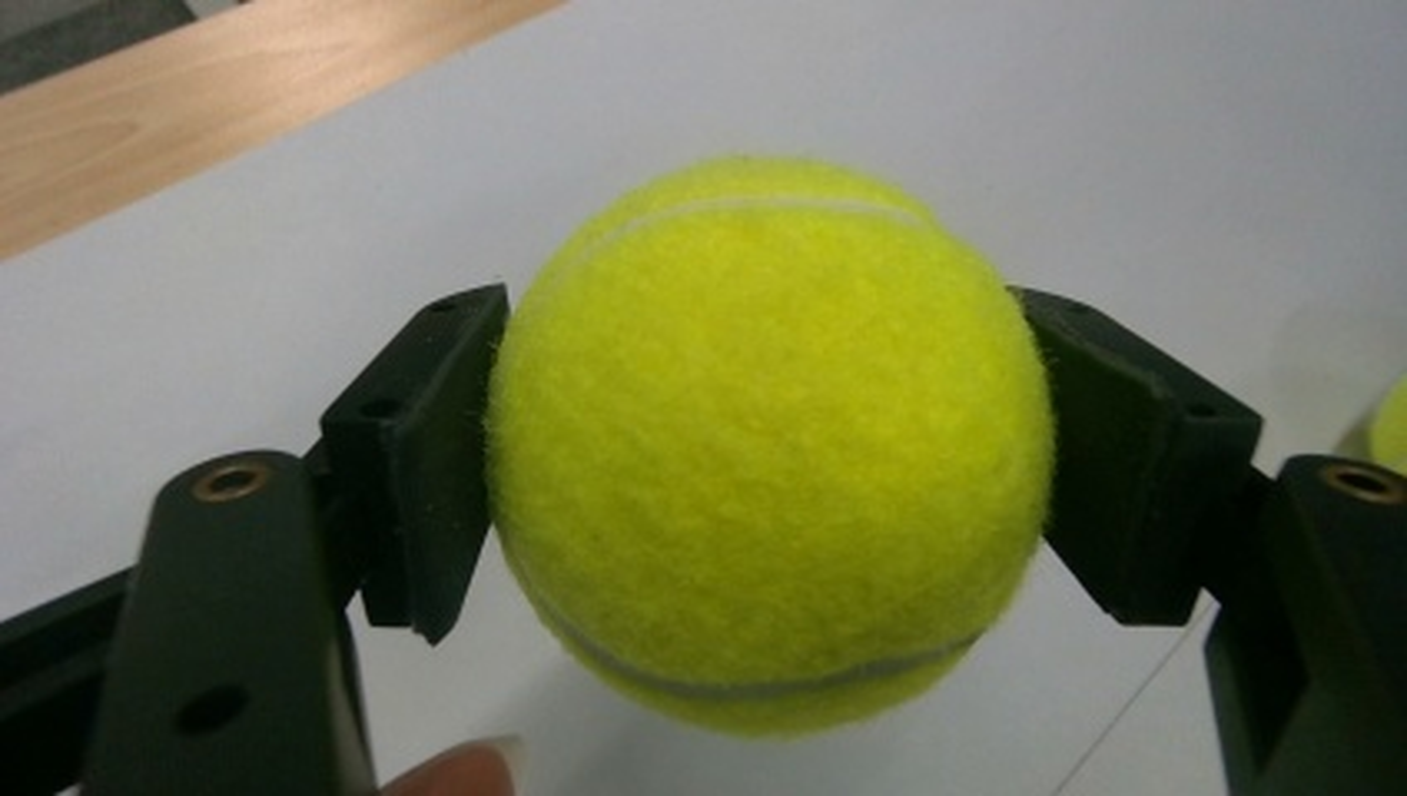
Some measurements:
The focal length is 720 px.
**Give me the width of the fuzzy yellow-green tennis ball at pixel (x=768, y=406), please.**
I'd say 66 millimetres.

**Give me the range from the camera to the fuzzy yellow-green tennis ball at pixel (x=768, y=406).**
73 millimetres or so.

